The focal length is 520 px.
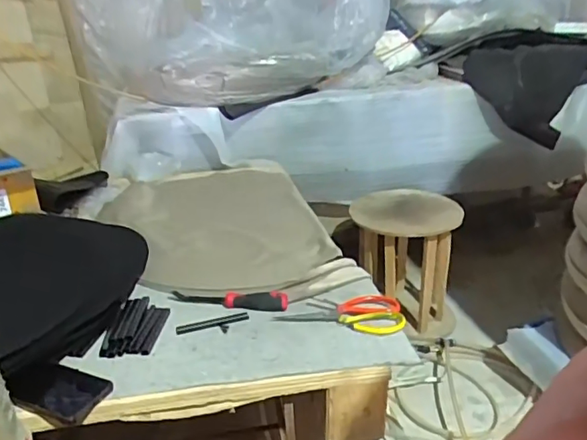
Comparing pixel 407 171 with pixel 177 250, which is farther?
pixel 407 171

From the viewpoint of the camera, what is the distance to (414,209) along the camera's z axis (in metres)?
1.451

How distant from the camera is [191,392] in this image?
680 millimetres

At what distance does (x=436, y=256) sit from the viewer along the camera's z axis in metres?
1.413

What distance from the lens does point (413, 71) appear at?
1461mm

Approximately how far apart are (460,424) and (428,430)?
0.095 meters

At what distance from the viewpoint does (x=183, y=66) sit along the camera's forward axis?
1.504m

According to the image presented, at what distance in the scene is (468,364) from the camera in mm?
1401

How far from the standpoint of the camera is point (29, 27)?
2004 mm

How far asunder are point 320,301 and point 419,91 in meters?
0.823

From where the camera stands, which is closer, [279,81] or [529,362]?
[529,362]

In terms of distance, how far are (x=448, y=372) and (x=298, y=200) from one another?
0.596 m

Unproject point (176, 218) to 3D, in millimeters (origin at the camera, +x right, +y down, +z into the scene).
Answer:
(-266, -4, 1191)

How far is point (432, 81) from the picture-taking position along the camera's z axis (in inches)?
58.37

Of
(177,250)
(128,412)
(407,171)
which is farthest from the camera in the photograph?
(407,171)

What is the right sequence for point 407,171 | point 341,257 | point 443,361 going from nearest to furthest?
point 341,257, point 443,361, point 407,171

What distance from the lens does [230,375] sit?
0.701 meters

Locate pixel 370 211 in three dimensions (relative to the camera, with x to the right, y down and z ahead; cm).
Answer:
(21.6, -2.3, 147.0)

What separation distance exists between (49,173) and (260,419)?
1.466 meters

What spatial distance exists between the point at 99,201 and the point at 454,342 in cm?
102.4

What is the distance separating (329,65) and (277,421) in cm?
89.6

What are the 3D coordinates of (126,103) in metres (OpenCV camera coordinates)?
(-0.528, -0.370, 1.660)

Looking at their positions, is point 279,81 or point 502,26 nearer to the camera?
point 279,81
